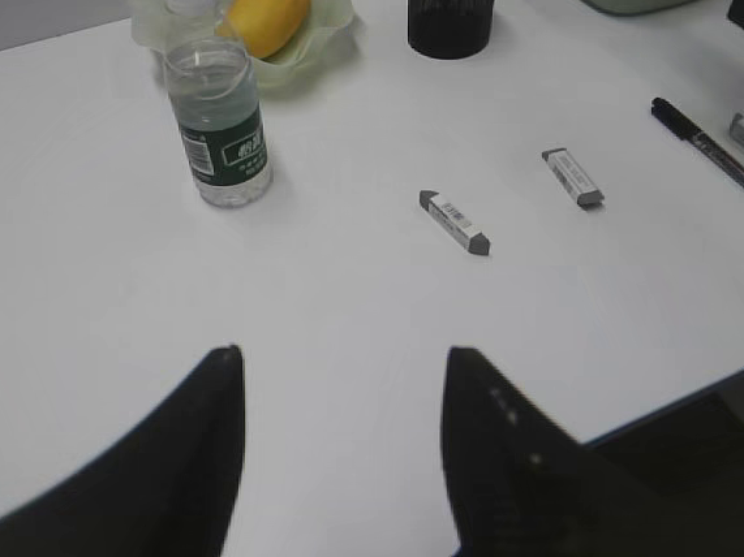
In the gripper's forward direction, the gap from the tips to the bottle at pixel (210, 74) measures 31.3 cm.
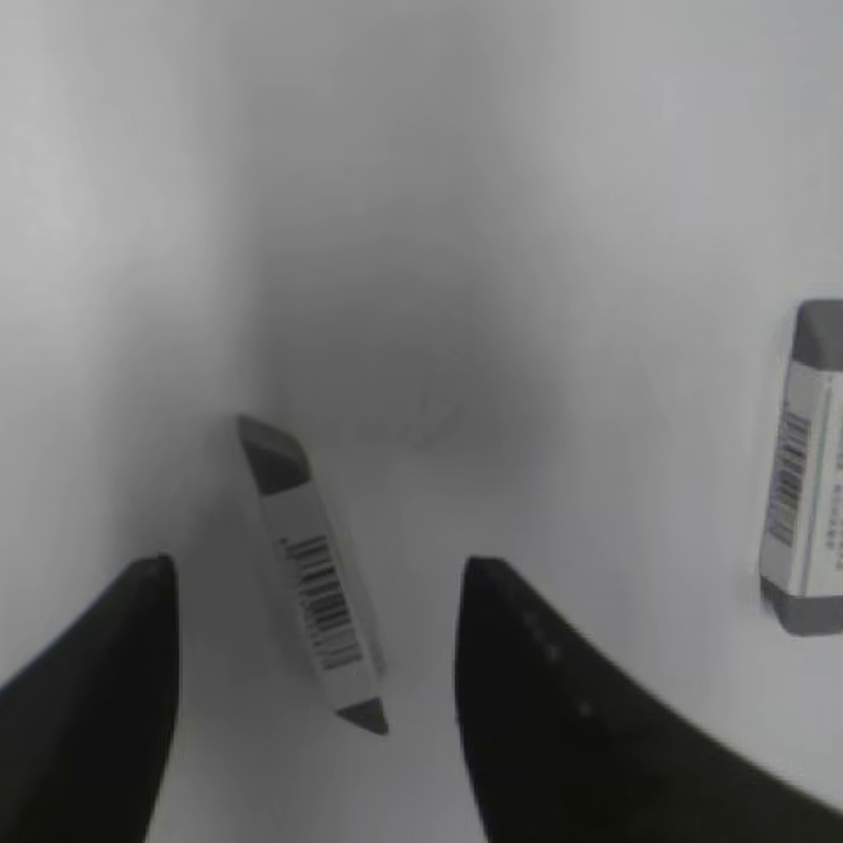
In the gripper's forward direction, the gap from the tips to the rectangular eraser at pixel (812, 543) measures 4.9 cm.
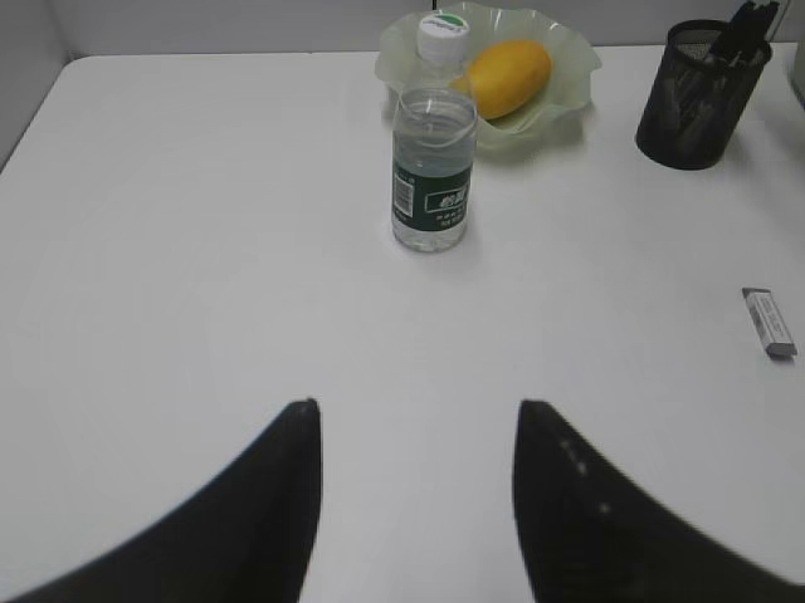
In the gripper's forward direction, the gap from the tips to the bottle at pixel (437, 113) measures 31.7 cm.
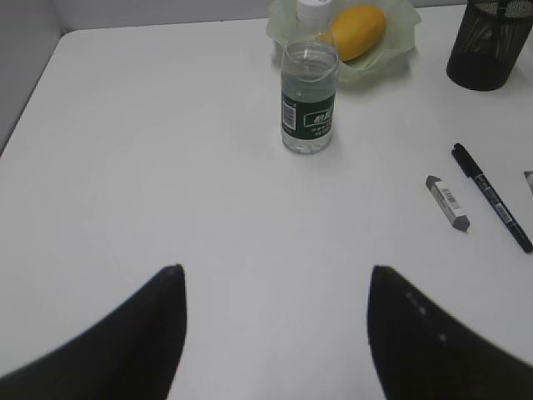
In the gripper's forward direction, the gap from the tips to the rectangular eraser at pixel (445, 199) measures 27.8 cm.
